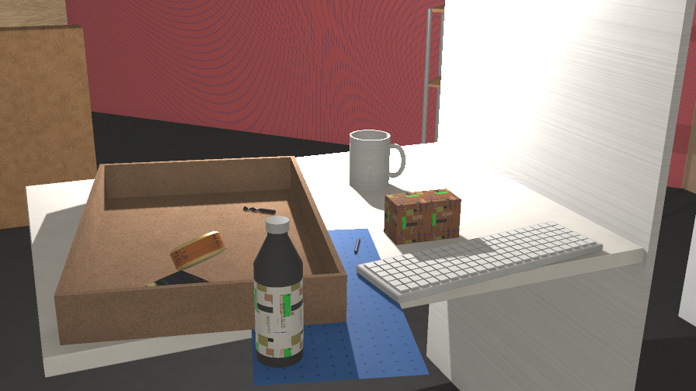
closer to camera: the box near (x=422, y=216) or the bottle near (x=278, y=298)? It's the bottle.
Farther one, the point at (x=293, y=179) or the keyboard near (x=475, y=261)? The point at (x=293, y=179) is the more distant one.
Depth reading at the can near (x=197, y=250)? About 4.0 feet.
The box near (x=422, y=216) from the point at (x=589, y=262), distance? Straight line: 1.0 feet.
